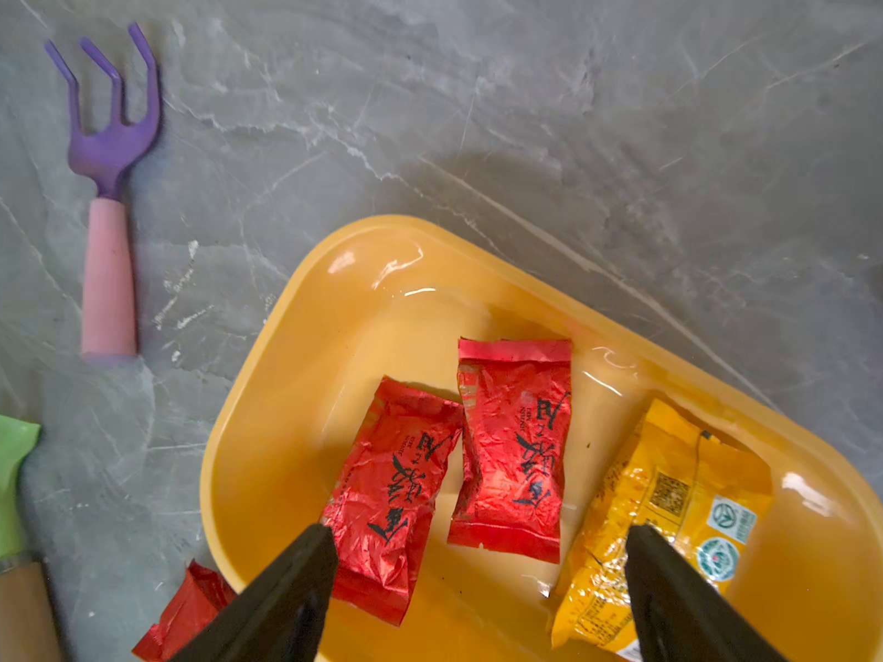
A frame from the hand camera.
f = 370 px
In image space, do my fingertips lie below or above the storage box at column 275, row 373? The fingertips appear below the storage box at column 275, row 373 in the image.
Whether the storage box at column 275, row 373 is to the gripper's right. No.
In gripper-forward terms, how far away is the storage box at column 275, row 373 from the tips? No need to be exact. 0.08 m or so.
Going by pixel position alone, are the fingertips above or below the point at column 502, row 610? The fingertips appear above the point at column 502, row 610 in the picture.
